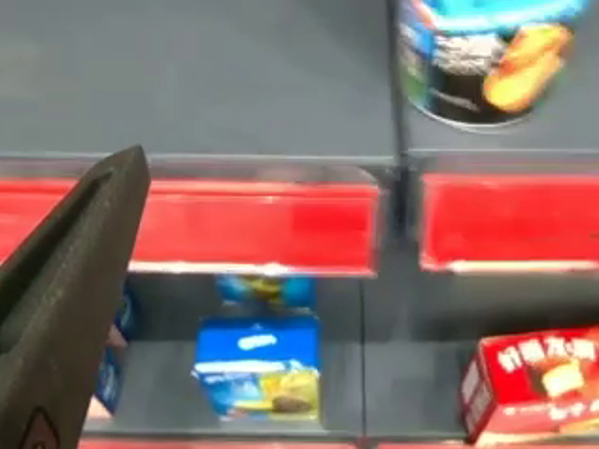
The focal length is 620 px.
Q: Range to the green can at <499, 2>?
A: Maybe 18.9 cm.
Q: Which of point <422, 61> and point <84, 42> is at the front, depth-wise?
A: I'd say point <422, 61>.
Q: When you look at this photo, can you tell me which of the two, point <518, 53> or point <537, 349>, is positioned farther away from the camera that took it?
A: point <537, 349>
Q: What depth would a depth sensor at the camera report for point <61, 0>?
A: The camera is 30.8 cm from point <61, 0>.
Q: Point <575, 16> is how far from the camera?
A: Depth: 19.7 cm.
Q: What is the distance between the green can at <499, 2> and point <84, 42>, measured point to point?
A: My estimate is 19.3 cm.
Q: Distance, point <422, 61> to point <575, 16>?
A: Roughly 5.4 cm.
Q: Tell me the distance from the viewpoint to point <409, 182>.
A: I'd say 23.6 cm.
